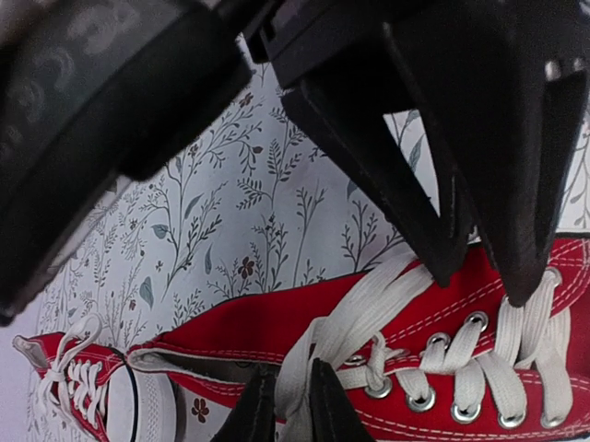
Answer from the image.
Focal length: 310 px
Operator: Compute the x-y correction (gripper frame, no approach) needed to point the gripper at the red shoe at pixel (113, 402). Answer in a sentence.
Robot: The in-plane displacement from the gripper axis to the red shoe at pixel (113, 402) amounts to 117 mm left and 92 mm down.
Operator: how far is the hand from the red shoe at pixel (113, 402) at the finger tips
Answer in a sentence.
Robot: The separation between the fingertips and the red shoe at pixel (113, 402) measures 151 mm.
